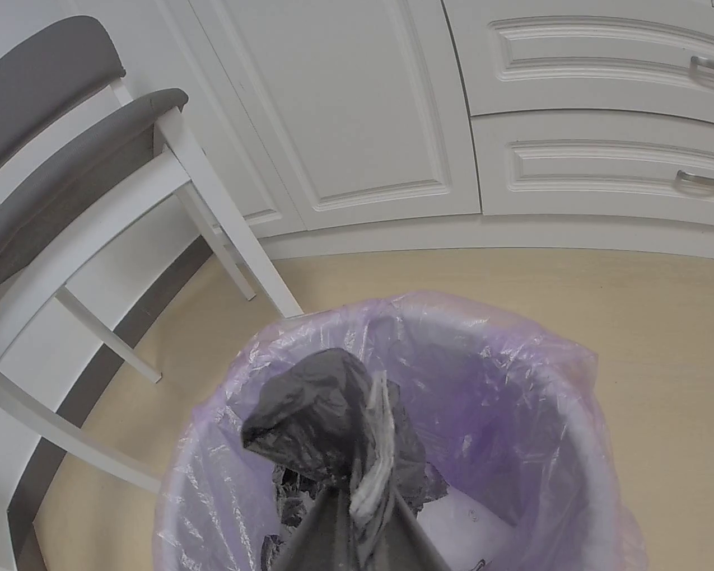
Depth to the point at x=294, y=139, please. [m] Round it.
roughly 0.55 m

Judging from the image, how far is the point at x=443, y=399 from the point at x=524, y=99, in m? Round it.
roughly 0.44 m

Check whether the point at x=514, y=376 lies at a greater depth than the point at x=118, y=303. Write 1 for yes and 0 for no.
0

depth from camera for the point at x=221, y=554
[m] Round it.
roughly 0.12 m

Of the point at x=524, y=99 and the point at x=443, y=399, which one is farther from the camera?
the point at x=524, y=99

